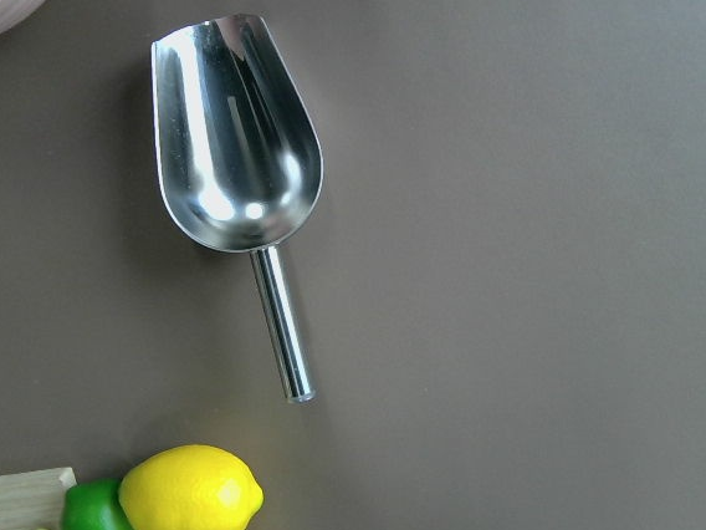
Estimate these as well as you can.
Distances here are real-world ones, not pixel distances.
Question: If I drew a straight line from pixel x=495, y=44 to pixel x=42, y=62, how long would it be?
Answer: Approximately 288 millimetres.

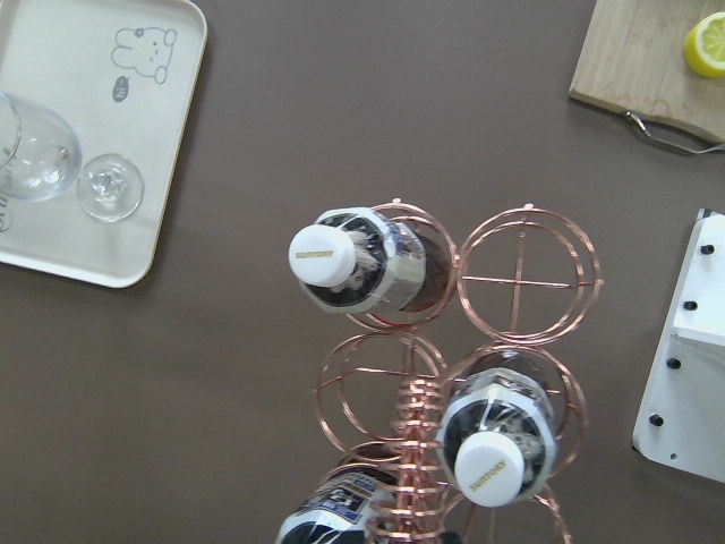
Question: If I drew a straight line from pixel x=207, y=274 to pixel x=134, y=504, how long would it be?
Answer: Approximately 251 millimetres.

